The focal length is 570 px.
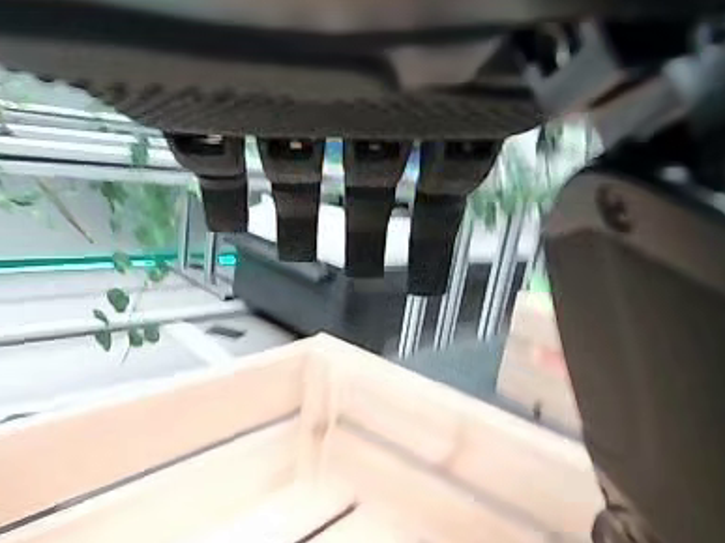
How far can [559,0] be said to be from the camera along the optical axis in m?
0.050

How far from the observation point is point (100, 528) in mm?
281

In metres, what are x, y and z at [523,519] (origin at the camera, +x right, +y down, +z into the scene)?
(0.102, 0.159, 0.361)

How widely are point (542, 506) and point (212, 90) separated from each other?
14.08 inches

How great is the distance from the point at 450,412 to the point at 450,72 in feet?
1.148

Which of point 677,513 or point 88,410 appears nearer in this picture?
point 677,513

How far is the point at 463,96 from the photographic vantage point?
6.5 centimetres

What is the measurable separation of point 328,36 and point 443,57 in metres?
0.011

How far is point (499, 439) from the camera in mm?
366

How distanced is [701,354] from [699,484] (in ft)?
0.069

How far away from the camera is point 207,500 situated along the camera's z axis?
33.5 cm

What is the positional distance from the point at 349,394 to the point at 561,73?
38.0 centimetres

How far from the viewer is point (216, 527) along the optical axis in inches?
13.46

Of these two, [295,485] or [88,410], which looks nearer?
[88,410]

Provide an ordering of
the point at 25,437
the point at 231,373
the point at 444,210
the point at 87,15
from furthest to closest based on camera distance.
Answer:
the point at 231,373 > the point at 25,437 > the point at 444,210 > the point at 87,15

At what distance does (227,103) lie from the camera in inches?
2.56

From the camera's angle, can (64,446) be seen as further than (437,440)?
No

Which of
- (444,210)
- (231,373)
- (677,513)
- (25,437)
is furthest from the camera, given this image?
(231,373)

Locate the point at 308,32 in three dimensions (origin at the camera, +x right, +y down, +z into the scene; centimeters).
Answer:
(-0.5, -2.1, 5.2)

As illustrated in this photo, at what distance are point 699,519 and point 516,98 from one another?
5.9 cm

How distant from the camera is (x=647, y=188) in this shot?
0.061 metres

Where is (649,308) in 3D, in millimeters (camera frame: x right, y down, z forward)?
(32, 4, 66)

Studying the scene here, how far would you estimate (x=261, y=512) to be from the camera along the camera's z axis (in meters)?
0.371
